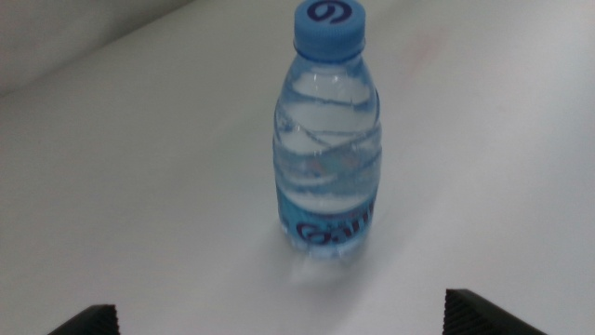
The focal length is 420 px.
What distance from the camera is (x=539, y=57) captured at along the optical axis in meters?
0.408

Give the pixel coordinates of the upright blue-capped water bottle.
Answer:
[327,148]

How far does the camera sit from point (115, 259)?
0.977ft

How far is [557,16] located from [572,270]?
0.304 m

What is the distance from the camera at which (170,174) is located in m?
0.343

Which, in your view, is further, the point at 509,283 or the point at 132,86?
the point at 132,86

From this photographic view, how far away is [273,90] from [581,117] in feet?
0.866

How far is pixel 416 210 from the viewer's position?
0.302m

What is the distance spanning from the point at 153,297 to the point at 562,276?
0.865 feet

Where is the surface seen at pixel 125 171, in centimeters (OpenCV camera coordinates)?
(-14.2, 0.2, 35.0)

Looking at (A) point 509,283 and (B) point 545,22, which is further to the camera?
(B) point 545,22

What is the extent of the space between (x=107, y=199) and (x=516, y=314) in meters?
0.300

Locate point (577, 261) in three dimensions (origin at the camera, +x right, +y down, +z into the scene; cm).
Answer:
(18.3, 6.0, 27.5)

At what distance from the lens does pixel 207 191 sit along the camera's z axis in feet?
1.079

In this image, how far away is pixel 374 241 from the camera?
290mm

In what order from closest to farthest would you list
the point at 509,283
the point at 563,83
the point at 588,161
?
the point at 509,283 < the point at 588,161 < the point at 563,83

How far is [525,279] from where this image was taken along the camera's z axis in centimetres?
26.9

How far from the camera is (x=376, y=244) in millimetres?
288
